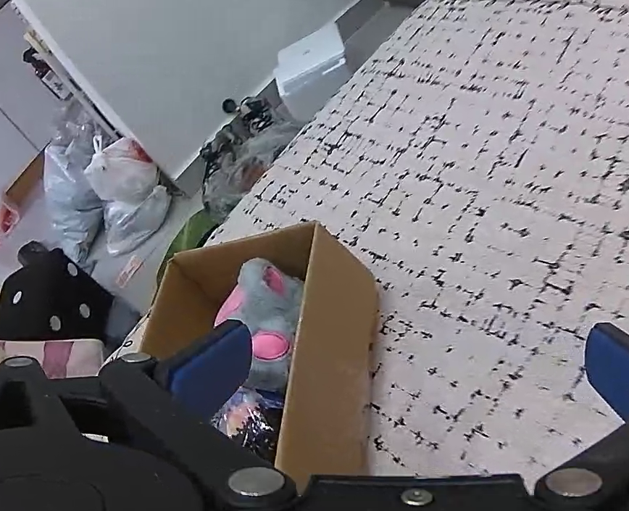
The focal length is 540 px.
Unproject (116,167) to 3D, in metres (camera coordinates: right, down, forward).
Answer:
(-0.548, -0.223, 1.400)

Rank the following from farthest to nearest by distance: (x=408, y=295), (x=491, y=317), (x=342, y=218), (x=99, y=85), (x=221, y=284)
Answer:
(x=99, y=85) → (x=342, y=218) → (x=221, y=284) → (x=408, y=295) → (x=491, y=317)

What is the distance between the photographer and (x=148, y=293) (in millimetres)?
1387

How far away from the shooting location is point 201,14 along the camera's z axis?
4.411 feet

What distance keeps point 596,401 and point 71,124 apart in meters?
1.646

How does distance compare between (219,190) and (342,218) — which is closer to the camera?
(342,218)

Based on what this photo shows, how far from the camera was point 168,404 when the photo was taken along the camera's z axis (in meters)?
0.082

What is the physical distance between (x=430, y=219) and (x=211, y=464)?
15.52 inches

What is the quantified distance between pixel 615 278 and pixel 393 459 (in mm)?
189

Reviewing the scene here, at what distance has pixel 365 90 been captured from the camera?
57.8cm

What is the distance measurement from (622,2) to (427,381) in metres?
0.422

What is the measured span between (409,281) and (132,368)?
33.9cm

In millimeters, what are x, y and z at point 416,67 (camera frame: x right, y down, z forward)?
(107, -204, 555)

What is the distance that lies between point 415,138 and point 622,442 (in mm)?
464

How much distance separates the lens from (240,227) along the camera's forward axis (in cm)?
55.3

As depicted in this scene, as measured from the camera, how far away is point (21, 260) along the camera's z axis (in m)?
1.725

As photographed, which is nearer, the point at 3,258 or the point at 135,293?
the point at 135,293

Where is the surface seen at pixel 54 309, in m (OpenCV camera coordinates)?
(-0.638, 0.142, 1.212)

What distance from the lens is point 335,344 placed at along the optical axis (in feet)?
1.121

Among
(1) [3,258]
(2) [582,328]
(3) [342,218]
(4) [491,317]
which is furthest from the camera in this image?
(1) [3,258]

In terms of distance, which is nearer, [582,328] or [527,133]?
[582,328]

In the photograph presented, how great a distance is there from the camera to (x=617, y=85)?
1.310 ft

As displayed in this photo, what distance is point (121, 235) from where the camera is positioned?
1.498 m
